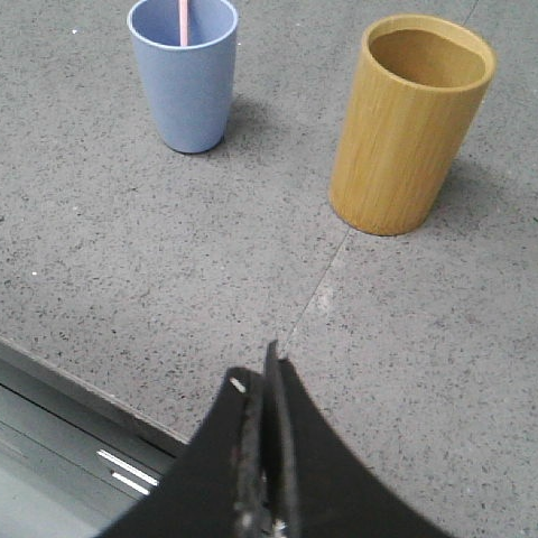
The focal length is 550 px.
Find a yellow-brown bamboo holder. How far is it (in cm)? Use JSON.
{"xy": [425, 67], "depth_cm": 37.8}
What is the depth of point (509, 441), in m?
0.325
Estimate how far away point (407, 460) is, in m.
0.316
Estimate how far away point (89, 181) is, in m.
0.441
